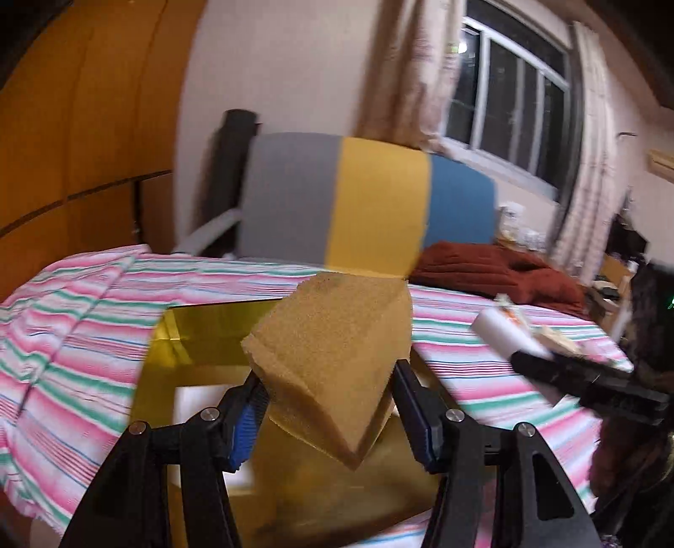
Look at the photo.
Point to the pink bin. I'd need a view that shows the pink bin, and this one doesn't.
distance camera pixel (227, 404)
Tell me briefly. About 8.2 cm from the camera.
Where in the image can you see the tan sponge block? (333, 358)
